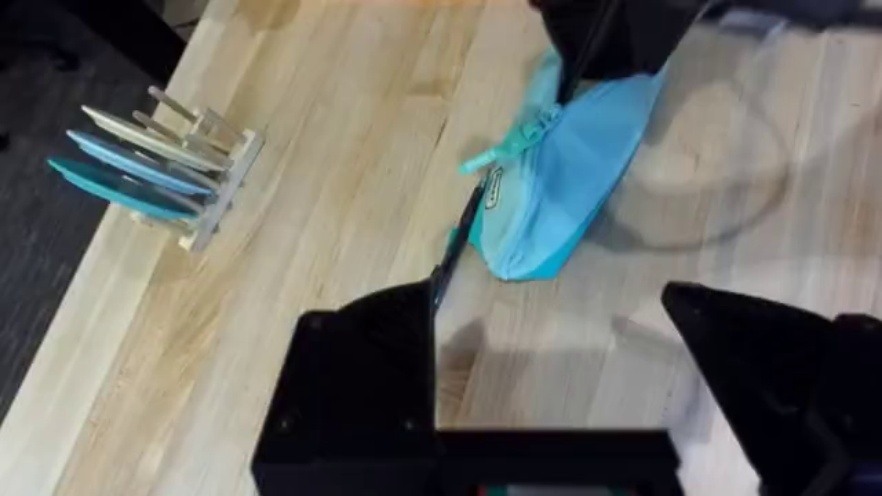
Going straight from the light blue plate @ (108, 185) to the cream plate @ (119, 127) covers 5cm.
